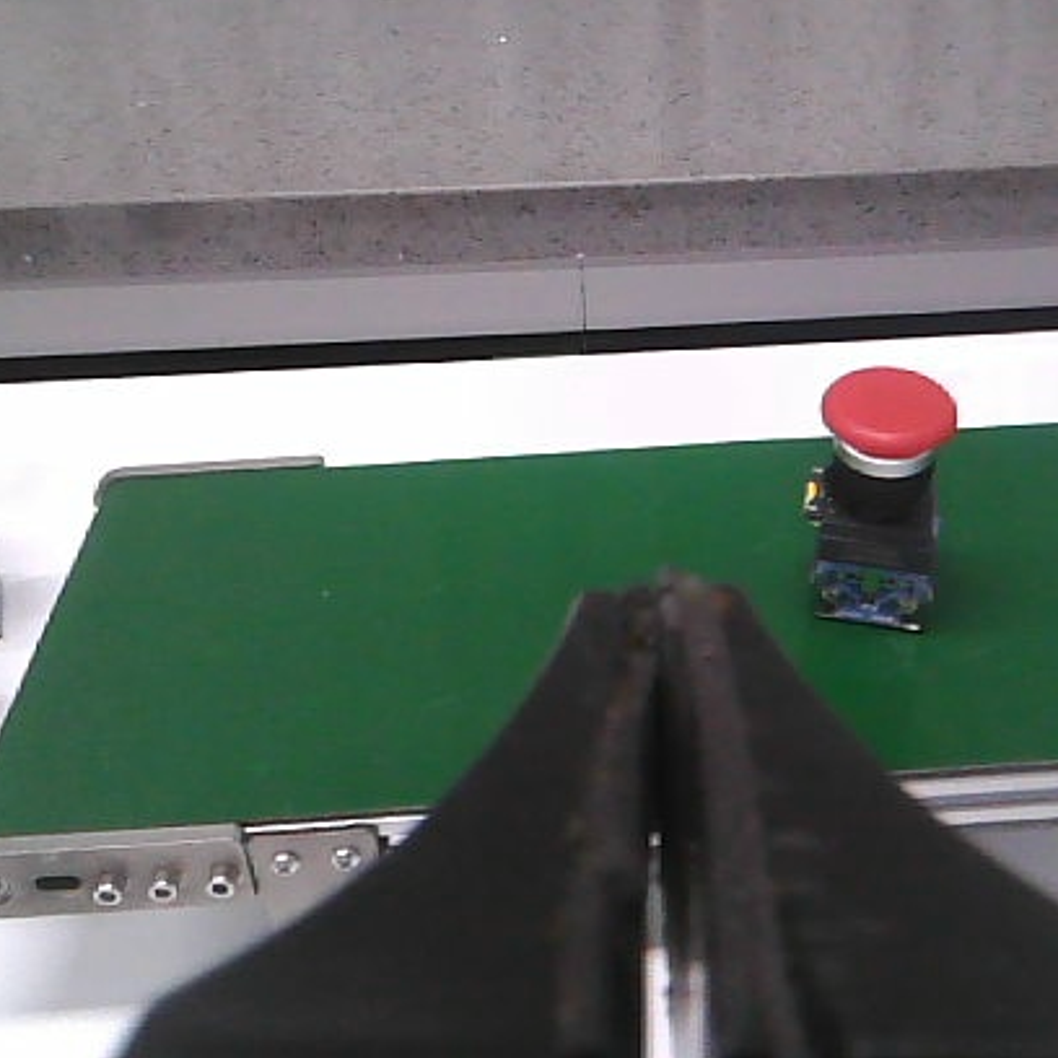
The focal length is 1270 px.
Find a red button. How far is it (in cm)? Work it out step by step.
Location: (893, 413)
Endpoints: (823, 413), (955, 413)
Size in the image = 955 - 823 = 132 px
Physical size: about 3.8 cm
Depth = focal length * physical size / size in the image = 1270 * 3.8 / 132 = 36.6 cm
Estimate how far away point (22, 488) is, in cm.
55.3
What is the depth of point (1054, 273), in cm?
62.8
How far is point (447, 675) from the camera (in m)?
0.373
